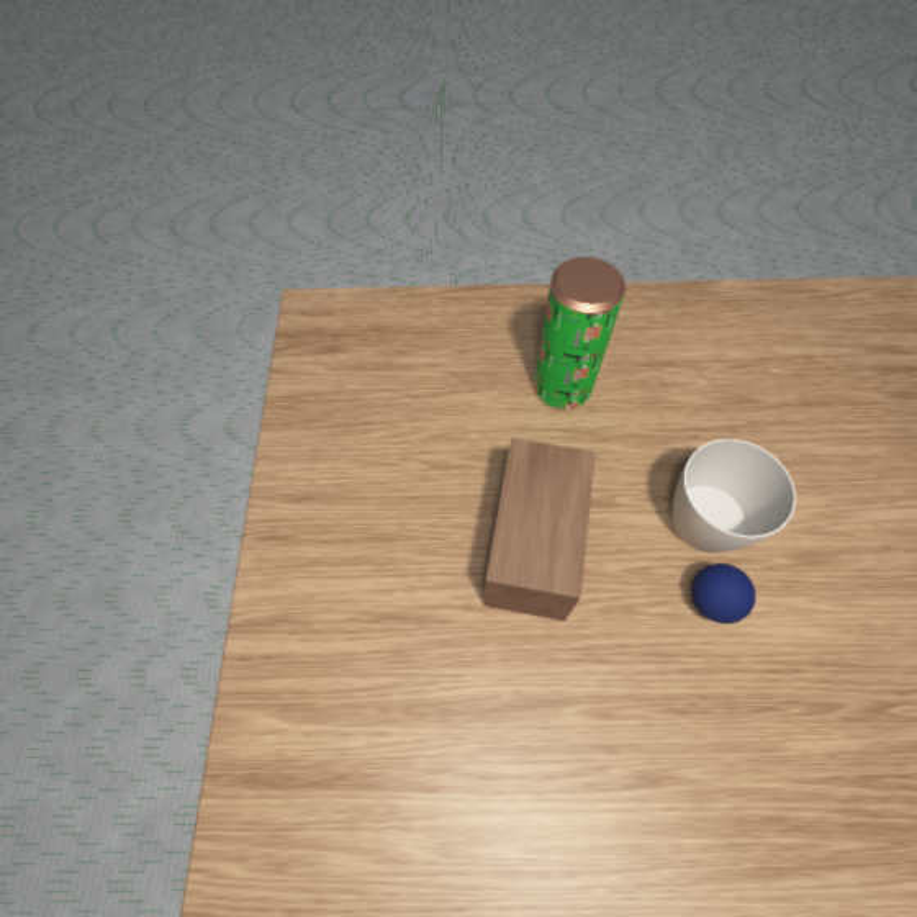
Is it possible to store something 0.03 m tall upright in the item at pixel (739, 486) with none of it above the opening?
yep
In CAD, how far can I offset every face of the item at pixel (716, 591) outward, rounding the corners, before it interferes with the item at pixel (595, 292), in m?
0.17 m
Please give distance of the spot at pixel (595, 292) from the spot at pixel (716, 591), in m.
0.23 m
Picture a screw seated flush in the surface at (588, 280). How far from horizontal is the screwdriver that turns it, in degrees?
90°
